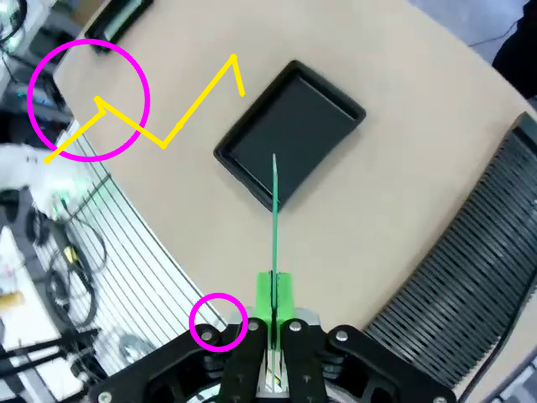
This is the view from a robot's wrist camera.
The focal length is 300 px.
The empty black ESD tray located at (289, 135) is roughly 5.1 in across.
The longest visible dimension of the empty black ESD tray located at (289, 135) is 7.5 in.
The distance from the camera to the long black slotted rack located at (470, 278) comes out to 13.6 in.
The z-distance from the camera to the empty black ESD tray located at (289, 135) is 17.3 in.
